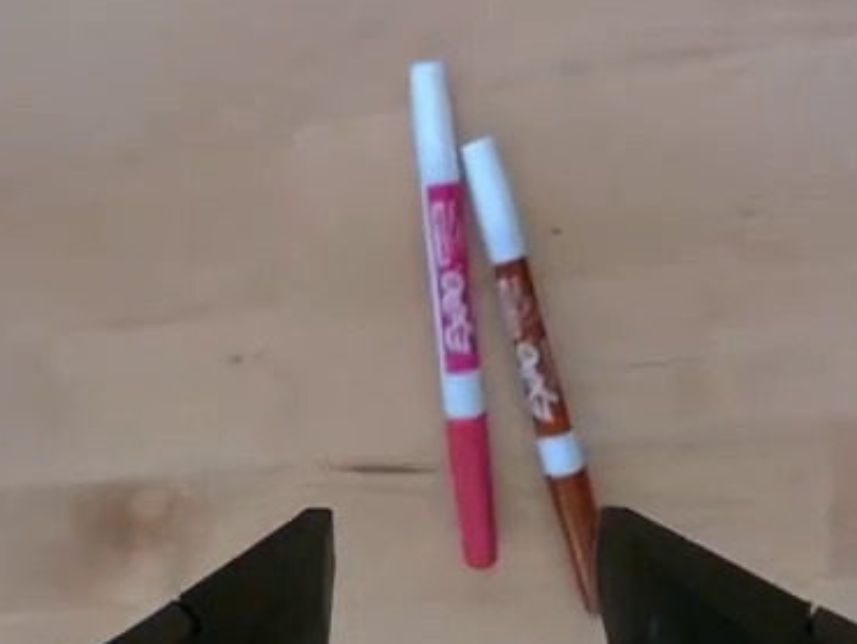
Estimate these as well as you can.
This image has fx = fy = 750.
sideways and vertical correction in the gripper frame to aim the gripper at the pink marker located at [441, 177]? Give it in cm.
Right by 1 cm and up by 5 cm.

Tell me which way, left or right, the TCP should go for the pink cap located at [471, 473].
Right.

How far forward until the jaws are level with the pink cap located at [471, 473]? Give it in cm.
~9 cm.

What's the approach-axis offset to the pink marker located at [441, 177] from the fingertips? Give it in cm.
~10 cm.

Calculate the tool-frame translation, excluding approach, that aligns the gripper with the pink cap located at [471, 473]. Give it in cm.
Right by 2 cm and down by 3 cm.

